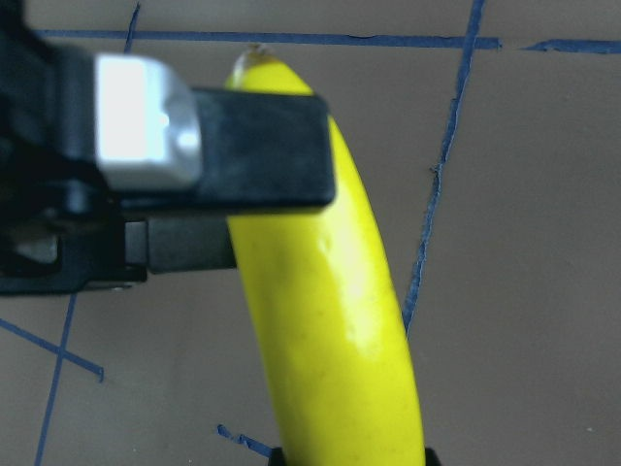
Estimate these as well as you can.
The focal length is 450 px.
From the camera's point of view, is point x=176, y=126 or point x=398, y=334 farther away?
point x=398, y=334
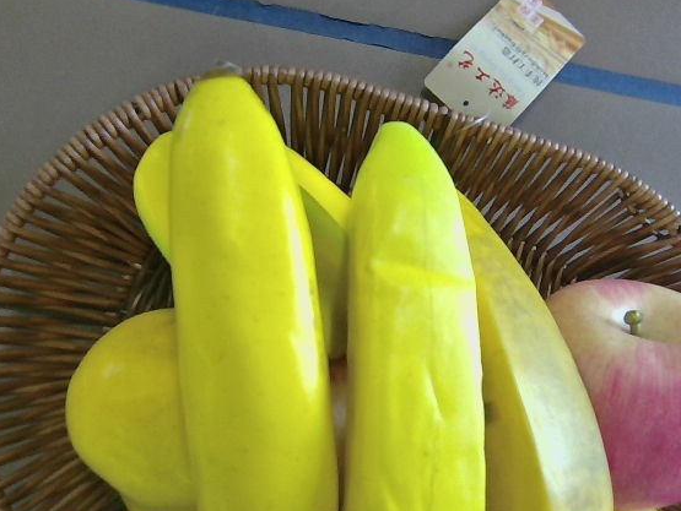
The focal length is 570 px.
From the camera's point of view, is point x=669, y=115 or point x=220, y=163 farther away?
point x=669, y=115
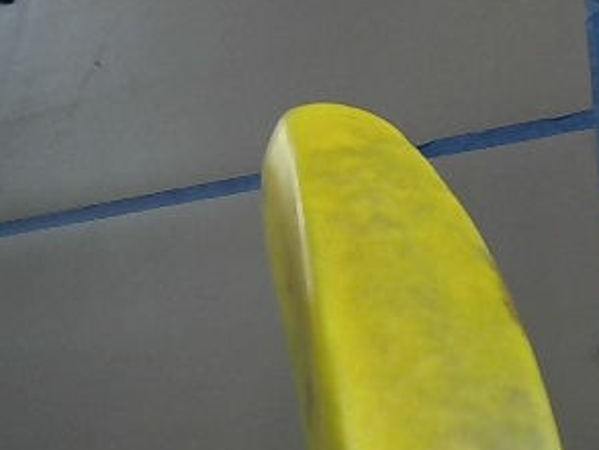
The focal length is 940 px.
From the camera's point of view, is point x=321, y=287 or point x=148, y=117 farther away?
point x=148, y=117
